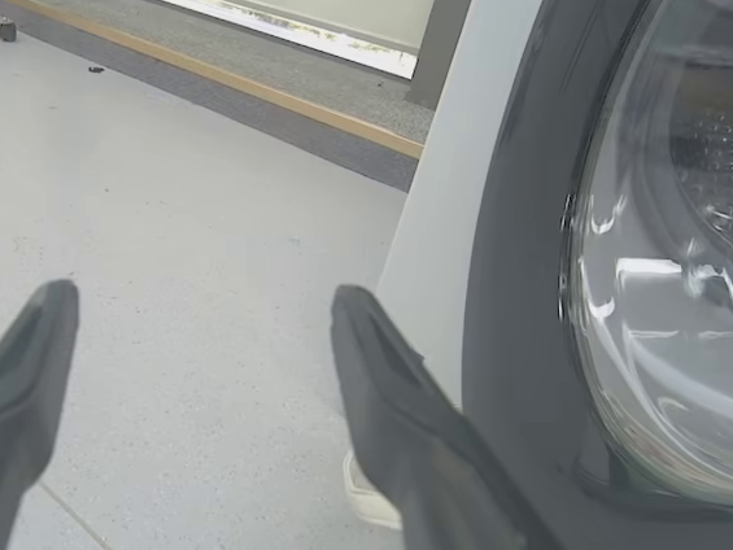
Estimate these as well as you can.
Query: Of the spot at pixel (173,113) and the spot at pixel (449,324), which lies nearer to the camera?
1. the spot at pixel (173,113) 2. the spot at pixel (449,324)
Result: 2. the spot at pixel (449,324)
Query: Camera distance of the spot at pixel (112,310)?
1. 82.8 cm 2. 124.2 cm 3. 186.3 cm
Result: 1. 82.8 cm
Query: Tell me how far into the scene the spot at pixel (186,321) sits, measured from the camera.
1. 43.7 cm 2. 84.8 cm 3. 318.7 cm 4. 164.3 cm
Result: 2. 84.8 cm
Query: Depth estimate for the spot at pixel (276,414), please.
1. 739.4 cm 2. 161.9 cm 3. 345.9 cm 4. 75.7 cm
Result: 4. 75.7 cm
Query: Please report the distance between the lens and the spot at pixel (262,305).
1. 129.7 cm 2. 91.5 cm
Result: 2. 91.5 cm
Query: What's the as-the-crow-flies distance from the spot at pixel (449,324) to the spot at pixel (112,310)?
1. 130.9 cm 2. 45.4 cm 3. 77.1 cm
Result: 2. 45.4 cm
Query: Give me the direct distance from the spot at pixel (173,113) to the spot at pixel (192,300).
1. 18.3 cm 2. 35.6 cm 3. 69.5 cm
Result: 3. 69.5 cm
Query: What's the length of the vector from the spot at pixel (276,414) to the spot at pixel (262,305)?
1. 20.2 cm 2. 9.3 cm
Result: 1. 20.2 cm
